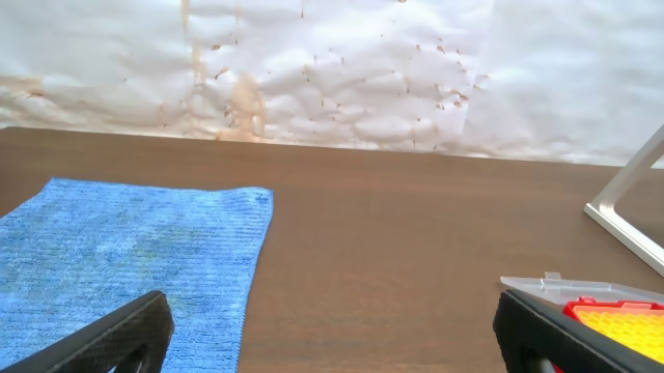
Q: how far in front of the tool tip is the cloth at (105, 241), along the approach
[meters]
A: 0.206 meters.
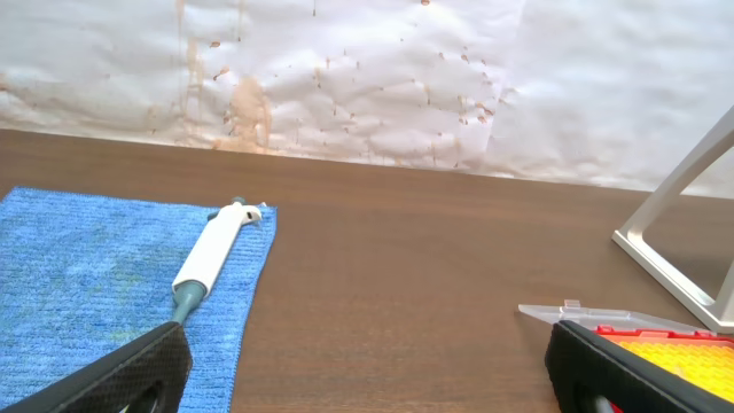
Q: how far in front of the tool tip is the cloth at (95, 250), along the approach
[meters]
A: 0.213 meters.
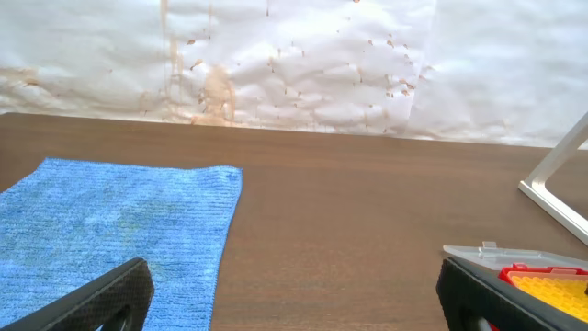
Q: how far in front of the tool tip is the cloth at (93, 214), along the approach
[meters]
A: 0.206 meters.
